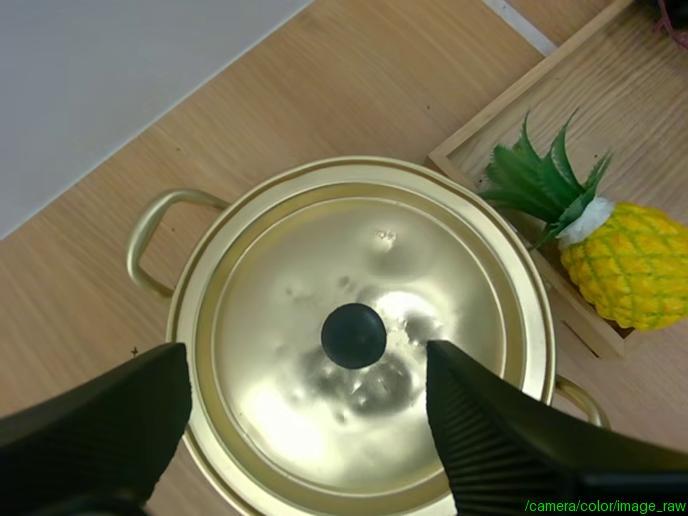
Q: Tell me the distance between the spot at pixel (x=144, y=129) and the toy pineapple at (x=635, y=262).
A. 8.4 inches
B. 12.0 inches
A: B
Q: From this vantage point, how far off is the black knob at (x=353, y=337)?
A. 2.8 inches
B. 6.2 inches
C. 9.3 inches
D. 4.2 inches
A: B
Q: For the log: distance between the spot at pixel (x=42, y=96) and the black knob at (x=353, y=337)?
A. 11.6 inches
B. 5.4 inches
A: A
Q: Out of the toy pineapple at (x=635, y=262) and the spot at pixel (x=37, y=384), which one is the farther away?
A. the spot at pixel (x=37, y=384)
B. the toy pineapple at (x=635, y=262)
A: A
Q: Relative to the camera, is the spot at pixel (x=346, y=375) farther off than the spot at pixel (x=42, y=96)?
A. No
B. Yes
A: A
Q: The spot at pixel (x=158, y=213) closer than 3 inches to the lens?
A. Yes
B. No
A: B
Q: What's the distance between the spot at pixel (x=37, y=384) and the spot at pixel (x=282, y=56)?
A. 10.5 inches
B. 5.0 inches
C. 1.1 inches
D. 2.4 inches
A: A
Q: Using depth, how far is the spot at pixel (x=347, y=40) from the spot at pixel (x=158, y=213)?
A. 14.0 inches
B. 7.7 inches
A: B
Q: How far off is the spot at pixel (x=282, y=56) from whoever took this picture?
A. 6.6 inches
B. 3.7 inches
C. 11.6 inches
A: C
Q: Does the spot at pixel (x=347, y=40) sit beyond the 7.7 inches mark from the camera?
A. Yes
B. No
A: A
